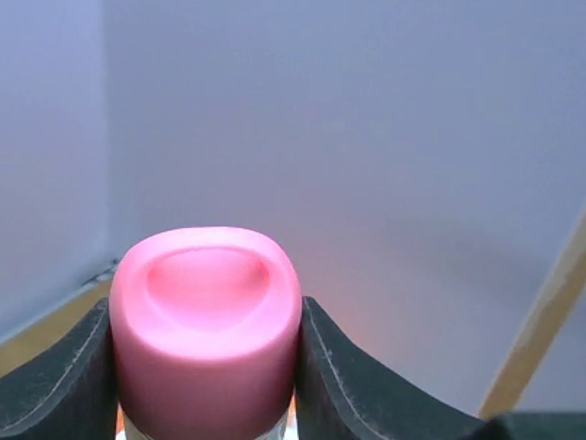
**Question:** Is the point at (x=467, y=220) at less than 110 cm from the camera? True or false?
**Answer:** True

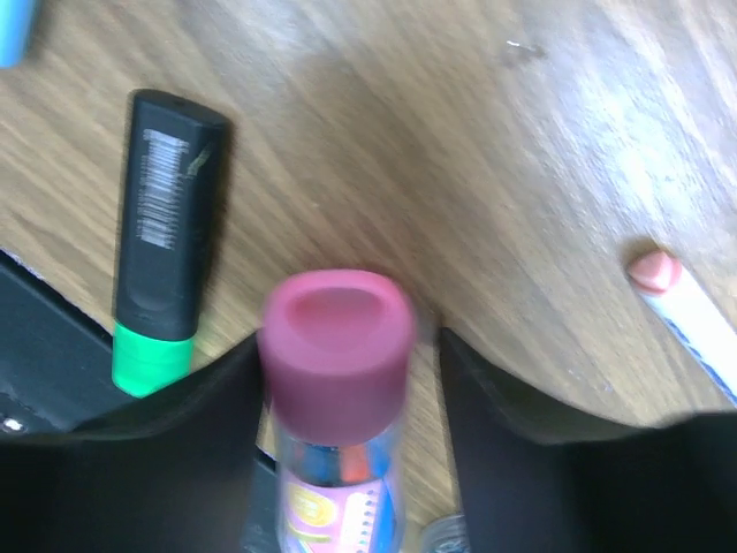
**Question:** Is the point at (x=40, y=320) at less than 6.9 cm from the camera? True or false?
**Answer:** False

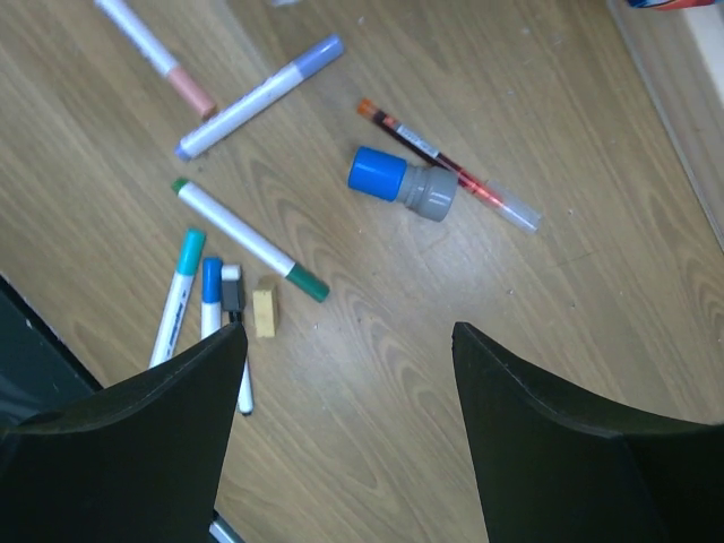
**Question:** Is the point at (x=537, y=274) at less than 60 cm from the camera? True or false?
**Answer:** True

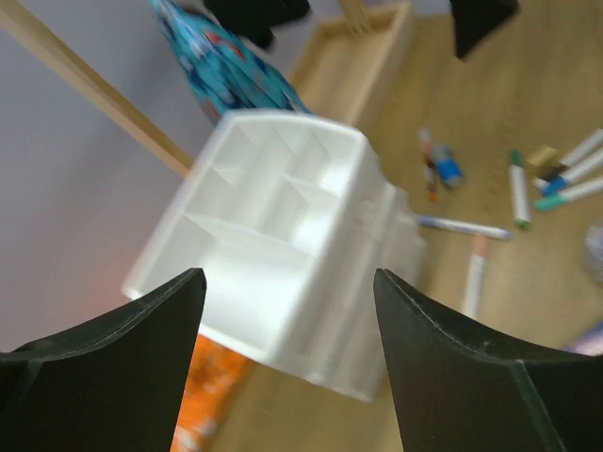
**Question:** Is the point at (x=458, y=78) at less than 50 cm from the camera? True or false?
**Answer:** False

